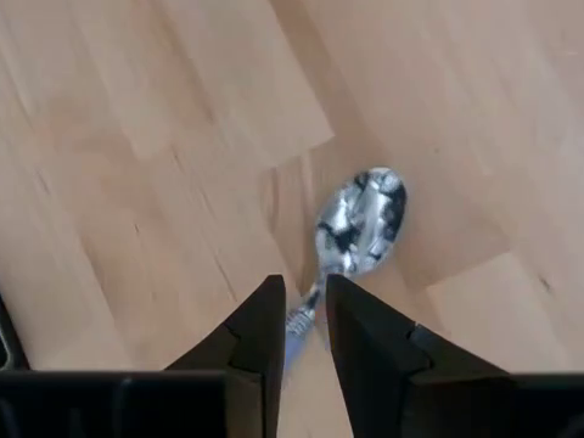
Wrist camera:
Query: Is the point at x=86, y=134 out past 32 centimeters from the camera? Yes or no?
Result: no
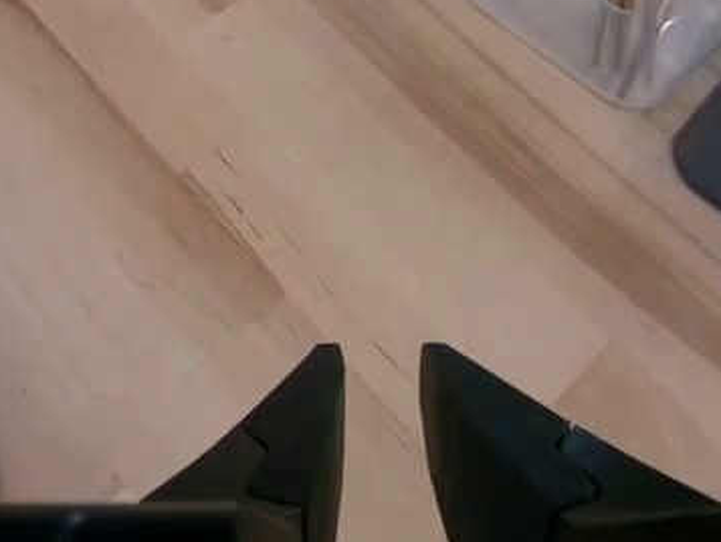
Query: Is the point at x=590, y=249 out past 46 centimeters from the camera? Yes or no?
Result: no
